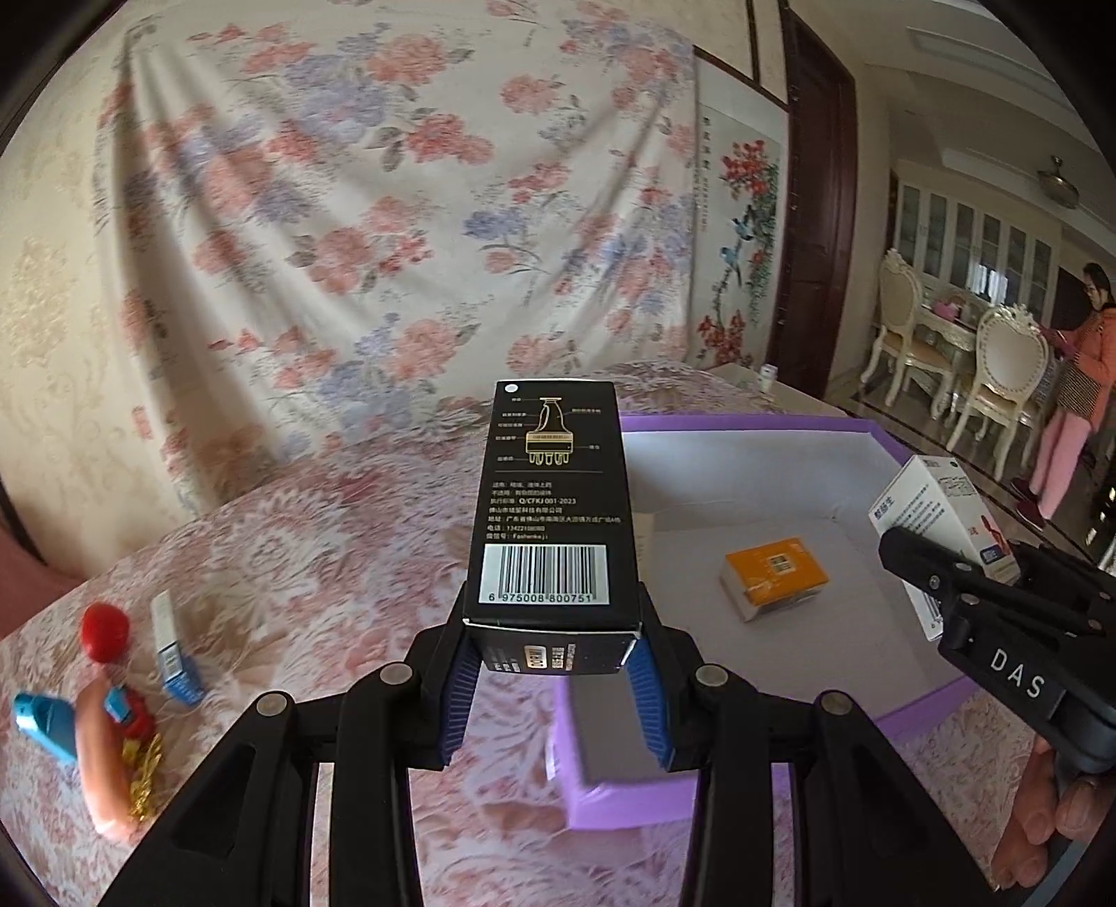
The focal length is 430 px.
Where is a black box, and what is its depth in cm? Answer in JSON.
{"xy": [555, 517], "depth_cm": 10.1}
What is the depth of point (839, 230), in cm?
169.7
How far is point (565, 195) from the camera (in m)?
0.694
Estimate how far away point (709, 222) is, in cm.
101.8
